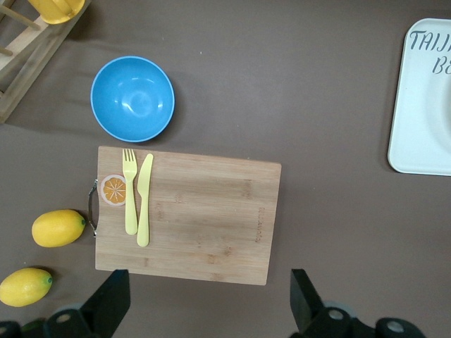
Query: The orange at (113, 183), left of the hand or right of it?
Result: I'm going with left.
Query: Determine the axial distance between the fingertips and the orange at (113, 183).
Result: 324 mm more.
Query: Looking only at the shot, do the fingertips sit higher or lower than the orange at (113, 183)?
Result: In the shot, the fingertips appear lower than the orange at (113, 183).
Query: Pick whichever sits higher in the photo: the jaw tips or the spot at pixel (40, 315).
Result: The jaw tips are higher in the photo.
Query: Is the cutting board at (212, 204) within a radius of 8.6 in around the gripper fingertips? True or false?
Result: false
